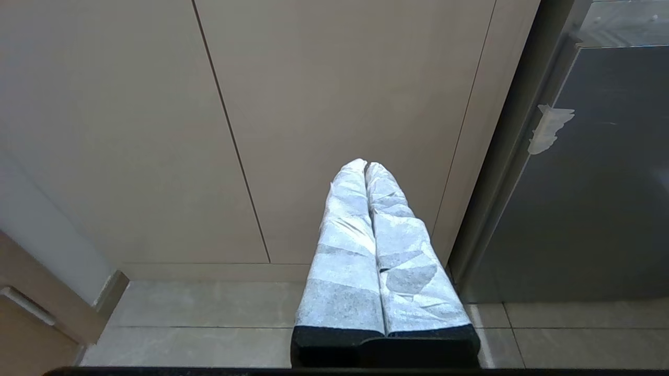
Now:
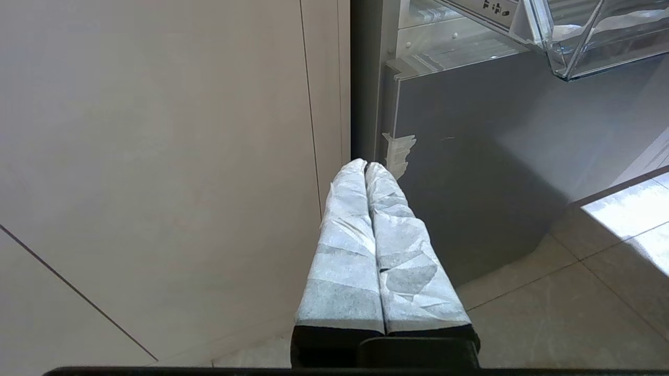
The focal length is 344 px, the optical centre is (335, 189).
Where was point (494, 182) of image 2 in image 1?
[644, 191]
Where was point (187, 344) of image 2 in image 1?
[295, 260]
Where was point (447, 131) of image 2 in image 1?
[610, 115]
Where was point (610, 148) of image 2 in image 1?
out of view
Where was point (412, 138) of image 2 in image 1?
[570, 112]
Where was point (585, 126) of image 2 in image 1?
out of view
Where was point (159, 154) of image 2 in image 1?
[345, 78]
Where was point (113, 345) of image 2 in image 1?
[247, 237]
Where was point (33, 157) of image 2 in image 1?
[264, 58]
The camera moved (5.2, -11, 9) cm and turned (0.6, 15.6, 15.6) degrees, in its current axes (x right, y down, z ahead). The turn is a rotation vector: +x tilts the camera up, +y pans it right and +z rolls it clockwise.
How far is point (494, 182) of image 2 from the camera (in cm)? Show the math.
Same point in image 1: (644, 191)
Lens distortion: small
Without the rotation = (644, 191) rotated by (-0.6, -15.6, -15.6) degrees = (498, 136)
Shift in y = 136 - 182 = -46 px
Pixels from centre = 136 - 189 = -53 px
Depth = (focal length × move down - pixels from centre × move ahead) / shift = (344 × (-11) - (-53) × 9) / (-46) = (-3784 - (-477)) / (-46) = -3307 / (-46) = 71.9 cm
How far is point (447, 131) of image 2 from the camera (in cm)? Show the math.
Same point in image 1: (610, 115)
Lens distortion: small
Without the rotation = (610, 115) rotated by (-0.6, -15.6, -15.6) degrees = (458, 80)
Shift in y = 80 - 131 = -51 px
Pixels from centre = 80 - 189 = -109 px
Depth = (focal length × move down - pixels from centre × move ahead) / shift = (344 × (-11) - (-109) × 9) / (-51) = (-3784 - (-981)) / (-51) = -2803 / (-51) = 55.0 cm
